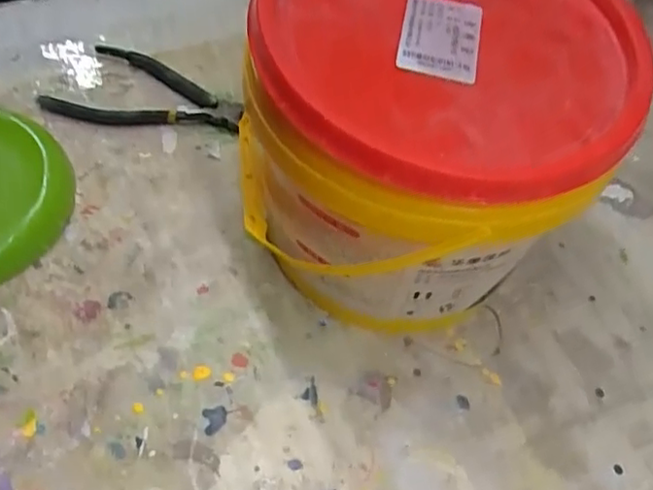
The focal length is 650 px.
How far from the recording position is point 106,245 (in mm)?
428

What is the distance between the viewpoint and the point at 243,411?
14.94 inches

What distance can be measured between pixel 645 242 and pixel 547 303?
10.6 centimetres

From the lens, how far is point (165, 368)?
387mm

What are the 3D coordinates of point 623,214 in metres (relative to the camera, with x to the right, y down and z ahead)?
(0.229, -0.022, 0.515)

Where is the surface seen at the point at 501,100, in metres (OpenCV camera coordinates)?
(0.087, -0.071, 0.332)

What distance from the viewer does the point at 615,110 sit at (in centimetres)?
32.9

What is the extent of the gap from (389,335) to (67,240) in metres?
0.219

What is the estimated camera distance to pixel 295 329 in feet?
1.380

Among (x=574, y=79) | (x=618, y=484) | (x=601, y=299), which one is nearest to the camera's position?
(x=574, y=79)

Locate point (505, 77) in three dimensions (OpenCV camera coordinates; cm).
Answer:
(8.9, -8.3, 33.7)

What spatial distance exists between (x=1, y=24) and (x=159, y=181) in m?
0.198

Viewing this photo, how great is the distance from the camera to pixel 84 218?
17.16 inches

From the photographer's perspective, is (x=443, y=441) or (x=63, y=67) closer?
(x=443, y=441)

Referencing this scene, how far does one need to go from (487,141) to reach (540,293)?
0.183 meters

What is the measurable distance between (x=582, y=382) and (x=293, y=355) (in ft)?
0.608

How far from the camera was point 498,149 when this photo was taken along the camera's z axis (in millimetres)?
303

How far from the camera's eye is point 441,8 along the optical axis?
0.362 meters

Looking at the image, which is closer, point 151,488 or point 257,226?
point 151,488

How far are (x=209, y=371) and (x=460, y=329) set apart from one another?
0.533 ft

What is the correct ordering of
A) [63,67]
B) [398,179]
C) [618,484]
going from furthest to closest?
[63,67], [618,484], [398,179]

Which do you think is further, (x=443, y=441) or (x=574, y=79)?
(x=443, y=441)

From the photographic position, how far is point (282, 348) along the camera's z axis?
40.8 cm
